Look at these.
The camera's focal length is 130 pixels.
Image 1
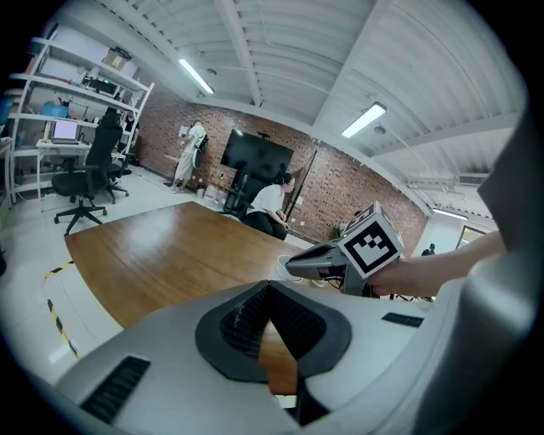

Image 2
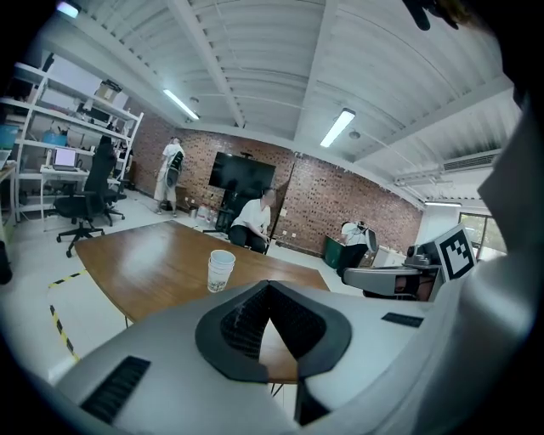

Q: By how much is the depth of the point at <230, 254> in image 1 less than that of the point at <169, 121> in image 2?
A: 2.32 metres
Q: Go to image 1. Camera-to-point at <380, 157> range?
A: about 2.58 metres
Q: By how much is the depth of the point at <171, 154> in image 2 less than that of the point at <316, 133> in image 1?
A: 0.36 metres
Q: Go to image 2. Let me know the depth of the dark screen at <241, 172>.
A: about 2.38 metres
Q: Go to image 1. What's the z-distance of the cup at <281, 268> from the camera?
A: about 0.27 metres
